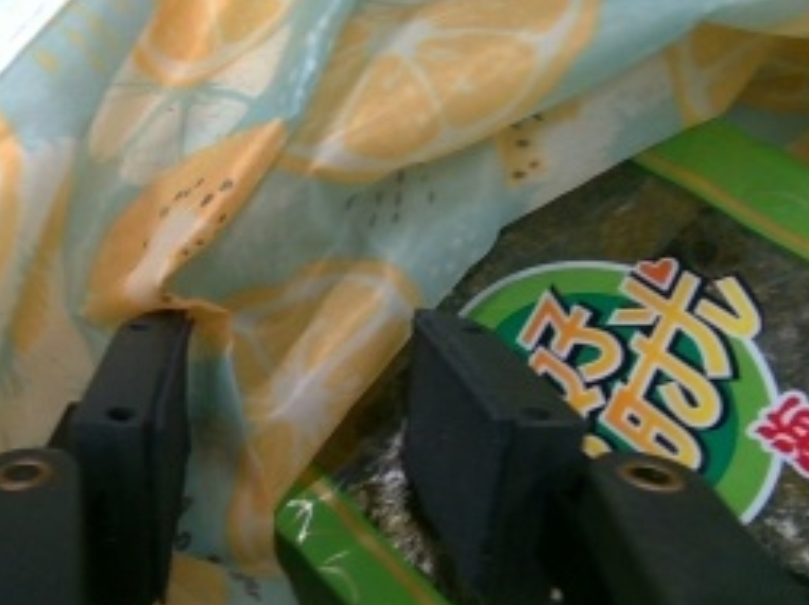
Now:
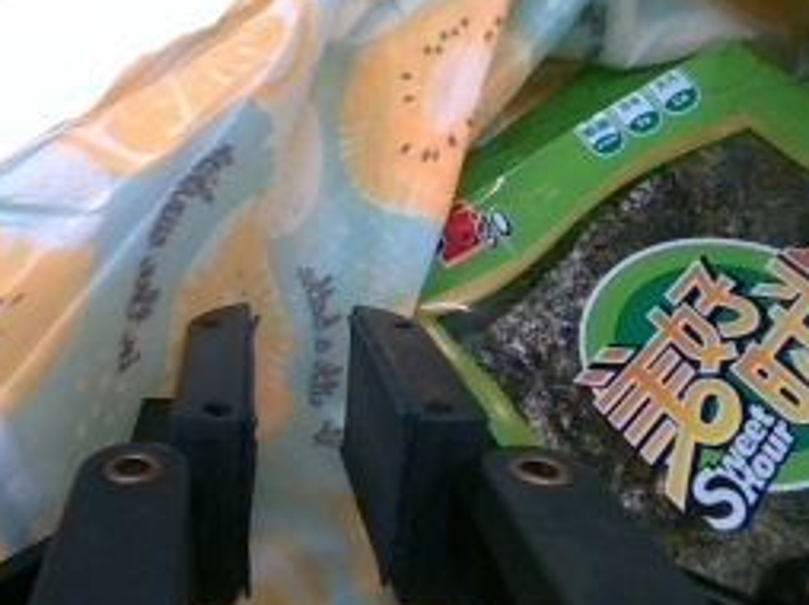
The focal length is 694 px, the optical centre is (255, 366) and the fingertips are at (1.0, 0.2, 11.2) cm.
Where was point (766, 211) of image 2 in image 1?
[611, 222]
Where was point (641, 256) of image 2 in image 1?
[488, 294]
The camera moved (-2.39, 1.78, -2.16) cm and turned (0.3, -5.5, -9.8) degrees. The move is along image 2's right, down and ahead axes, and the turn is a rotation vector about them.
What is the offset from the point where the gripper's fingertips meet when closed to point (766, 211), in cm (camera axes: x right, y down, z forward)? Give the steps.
Match in image 1: (611, 222)
Lens distortion: small
Without the rotation = (611, 222) rotated by (-0.3, 5.5, 9.8) degrees = (720, 290)
Shift in y = 290 - 211 = 79 px
Pixels from centre = 290 - 366 = -76 px
Depth = (focal length * move down - pixels from centre * move ahead) / shift = (694 * 1.78 - (-76) * (-2.16)) / 79 = (1235.32 - 164.16) / 79 = 1071.16 / 79 = 13.6 cm
Right of the camera = (x - centre x) * depth / focal length = (766 - 255) * 13.6 / 694 = 10.0 cm
Down from the camera = (y - centre y) * depth / focal length = (211 - 366) * 13.6 / 694 = -3.0 cm
From the fingertips = (right, down, depth) - fingertips = (10.0, -3.0, 13.6) - (1.0, 0.2, 11.2) = (9.0, -3.2, 2.4) cm
If I closed now, would that point be between the fingertips? no
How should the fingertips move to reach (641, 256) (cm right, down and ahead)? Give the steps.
Match in image 1: (488, 294)
Lens distortion: small
Without the rotation = (488, 294) rotated by (-0.3, 5.5, 9.8) degrees = (573, 343)
Shift in y = 343 - 256 = 87 px
Pixels from centre = 343 - 366 = -23 px
Depth = (focal length * move down - pixels from centre * move ahead) / shift = (694 * 1.78 - (-23) * (-2.16)) / 87 = (1235.32 - 49.68) / 87 = 1185.64 / 87 = 13.6 cm
Right of the camera = (x - centre x) * depth / focal length = (641 - 255) * 13.6 / 694 = 7.6 cm
Down from the camera = (y - centre y) * depth / focal length = (256 - 366) * 13.6 / 694 = -2.2 cm
From the fingertips = (right, down, depth) - fingertips = (7.6, -2.2, 13.6) - (1.0, 0.2, 11.2) = (6.6, -2.4, 2.4) cm
If I closed now, would that point be between the fingertips? no
